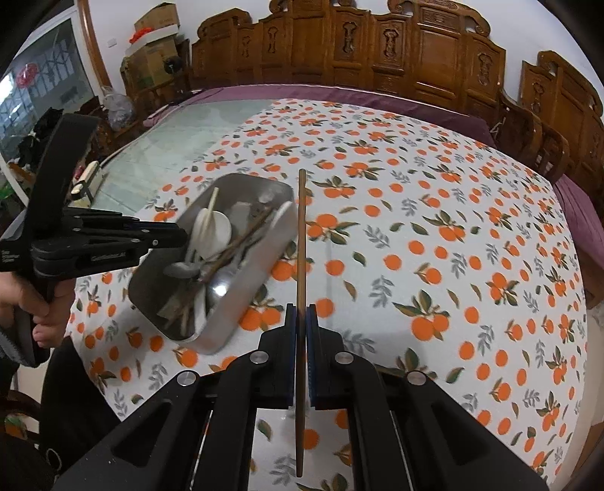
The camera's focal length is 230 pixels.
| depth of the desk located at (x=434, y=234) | 26.9 cm. |
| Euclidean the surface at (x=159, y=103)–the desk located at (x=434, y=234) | 194.7 cm. |
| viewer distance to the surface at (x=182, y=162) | 45.0 cm. |
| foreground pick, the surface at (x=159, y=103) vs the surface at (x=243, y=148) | The surface at (x=243, y=148). |
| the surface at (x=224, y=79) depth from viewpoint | 127.1 cm. |
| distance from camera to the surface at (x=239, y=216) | 31.4 cm. |
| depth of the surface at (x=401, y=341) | 20.2 cm. |
